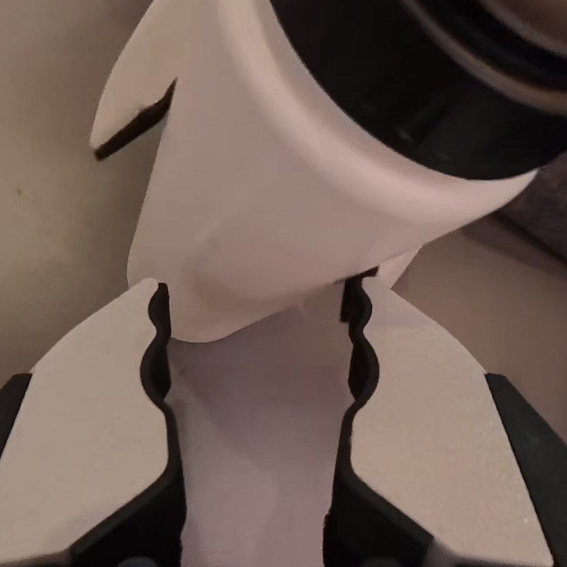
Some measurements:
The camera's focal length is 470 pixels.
From the camera, how far is the point at (20, 432)? No need to be exact.

7 cm.

How far does the camera sit from the point at (555, 267)? No need to be exact.

35 cm.

I want to know how far the point at (49, 456) is from the camera. No need to be exact.

7 cm.

